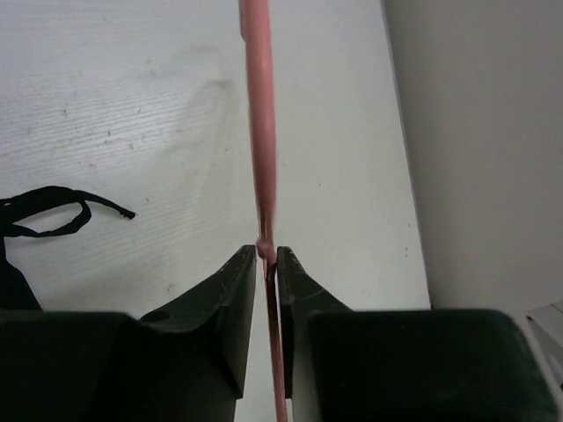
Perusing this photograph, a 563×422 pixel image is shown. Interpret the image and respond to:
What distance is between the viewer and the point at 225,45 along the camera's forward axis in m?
0.322

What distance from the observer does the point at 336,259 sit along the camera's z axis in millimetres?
420

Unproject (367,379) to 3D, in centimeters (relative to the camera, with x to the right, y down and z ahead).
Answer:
(0.7, 1.4, 3.0)

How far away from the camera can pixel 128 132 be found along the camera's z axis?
0.899 ft

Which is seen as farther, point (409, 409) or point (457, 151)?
point (457, 151)

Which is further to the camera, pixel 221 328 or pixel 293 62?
pixel 293 62

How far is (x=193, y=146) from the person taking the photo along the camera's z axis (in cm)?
30.7

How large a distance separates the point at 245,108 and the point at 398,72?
283 millimetres

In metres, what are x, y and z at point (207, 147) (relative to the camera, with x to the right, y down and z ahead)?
(-0.070, -0.063, 0.314)

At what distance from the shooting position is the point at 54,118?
244 mm

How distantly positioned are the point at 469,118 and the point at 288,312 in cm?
48.8

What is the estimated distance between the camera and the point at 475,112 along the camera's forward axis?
459 mm

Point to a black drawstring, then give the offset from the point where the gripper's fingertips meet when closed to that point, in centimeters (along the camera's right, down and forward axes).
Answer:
(53,215), offset (-16.0, -1.6, 9.6)

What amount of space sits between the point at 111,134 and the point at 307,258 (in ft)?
0.764

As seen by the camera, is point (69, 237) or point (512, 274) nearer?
point (69, 237)

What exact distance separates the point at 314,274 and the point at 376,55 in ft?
0.978

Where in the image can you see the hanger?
(261, 132)

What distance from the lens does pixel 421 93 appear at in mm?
504

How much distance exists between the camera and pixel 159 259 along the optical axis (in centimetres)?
29.3
